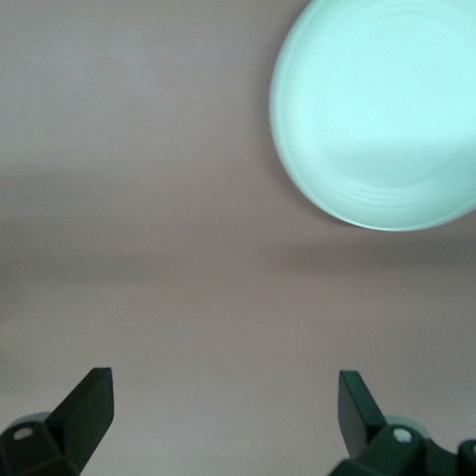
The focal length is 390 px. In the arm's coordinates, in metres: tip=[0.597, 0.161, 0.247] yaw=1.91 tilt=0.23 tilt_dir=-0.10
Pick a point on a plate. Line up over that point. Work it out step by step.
Plate: pixel (409, 104)
Spot straight below the gripper: (264, 222)
Offset right in the picture ≈ 0.131 m
Offset up in the picture ≈ 0.115 m
Picture right, in the arm's axes = (cos(yaw), sin(yaw)) = (cos(1.91), sin(1.91)) = (-0.333, 0.943)
Picture up, in the arm's axes = (-sin(yaw), cos(yaw)) = (-0.943, -0.333)
Move = offset right · picture right + offset up · picture up = 0.131 · (-0.333, 0.943) + 0.115 · (-0.943, -0.333) = (-0.152, 0.085) m
New position = tip + move = (0.597, 0.161) + (-0.152, 0.085) = (0.445, 0.246) m
Length of the move = √((-0.152)² + 0.085²) = 0.174 m
Lined up to begin with (within 0.02 m)? 0.174 ≥ 0.02, so no
